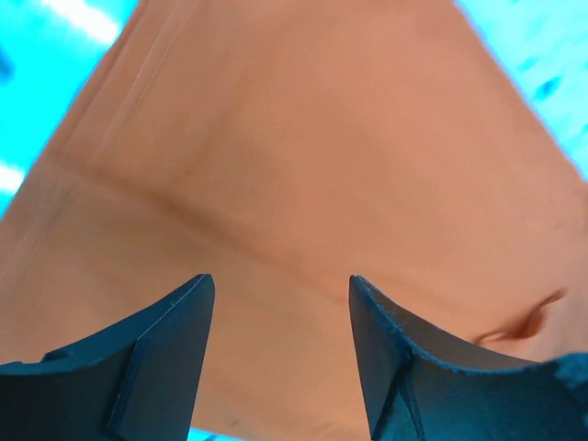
**Question:** What is the depth value of the surface at [247, 35] (millimeters)?
**Answer:** 183

**Question:** Is the surface at [448, 277] further back in the scene than the surface at [351, 227]? Write 1 for yes and 0 for no.
**Answer:** 1

**Question:** Compared to the surface at [47, 175], how much farther from the lens is the surface at [268, 411] (millimeters)?
**Answer:** 90

